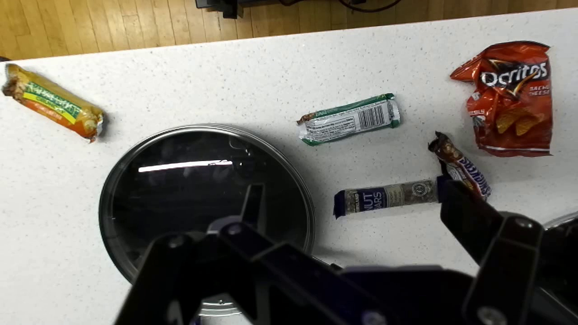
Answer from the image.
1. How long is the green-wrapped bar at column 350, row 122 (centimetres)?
Roughly 13.2 centimetres.
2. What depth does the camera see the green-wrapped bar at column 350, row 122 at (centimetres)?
Somewhere near 42.3 centimetres.
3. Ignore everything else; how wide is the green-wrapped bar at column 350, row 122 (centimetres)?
I'd put it at 4.0 centimetres.
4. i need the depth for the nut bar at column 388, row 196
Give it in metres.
I'd estimate 0.461 metres.
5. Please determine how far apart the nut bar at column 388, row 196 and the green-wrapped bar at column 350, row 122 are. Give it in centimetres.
My estimate is 12.3 centimetres.
